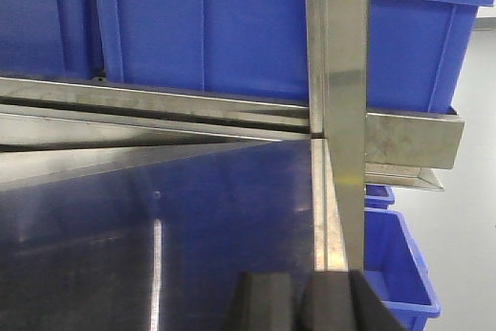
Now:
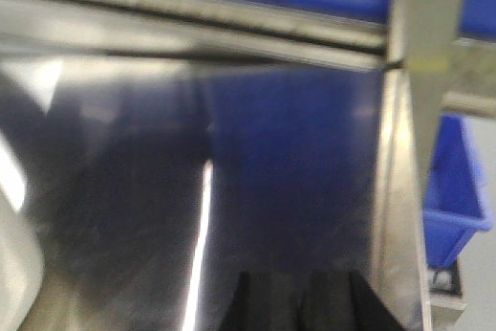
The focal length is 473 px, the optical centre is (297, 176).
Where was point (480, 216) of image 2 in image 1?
[428, 303]
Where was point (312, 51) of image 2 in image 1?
[243, 131]
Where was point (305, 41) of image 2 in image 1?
[236, 124]
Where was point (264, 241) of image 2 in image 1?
[199, 275]
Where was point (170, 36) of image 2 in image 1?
[107, 127]
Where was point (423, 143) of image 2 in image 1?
[356, 211]
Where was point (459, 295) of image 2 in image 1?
out of view
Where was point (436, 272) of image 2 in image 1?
out of view
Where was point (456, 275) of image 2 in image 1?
out of view
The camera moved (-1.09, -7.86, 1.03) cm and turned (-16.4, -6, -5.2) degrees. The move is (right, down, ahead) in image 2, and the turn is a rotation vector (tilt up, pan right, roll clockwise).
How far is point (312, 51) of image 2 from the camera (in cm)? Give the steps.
Match in image 1: (243, 131)
Lens distortion: small
Without the rotation = (243, 131) rotated by (16.4, 6, 5.2) degrees = (302, -16)
Parallax in y = -16 - 51 = -67 px
Pixels from centre = -16 - 176 = -192 px
Depth = (focal length × move down - pixels from centre × move ahead) / parallax = (473 × (-7.86) - (-192) × 1.03) / (-67) = (-3717.78 - (-197.76)) / (-67) = -3520.02 / (-67) = 52.5 cm
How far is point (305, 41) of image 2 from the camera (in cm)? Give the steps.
Match in image 1: (236, 124)
Lens distortion: small
Without the rotation = (236, 124) rotated by (16.4, 6, 5.2) degrees = (295, -24)
Parallax in y = -24 - 41 = -65 px
Pixels from centre = -24 - 176 = -200 px
Depth = (focal length × move down - pixels from centre × move ahead) / parallax = (473 × (-7.86) - (-200) × 1.03) / (-65) = (-3717.78 - (-206)) / (-65) = -3511.78 / (-65) = 54.0 cm
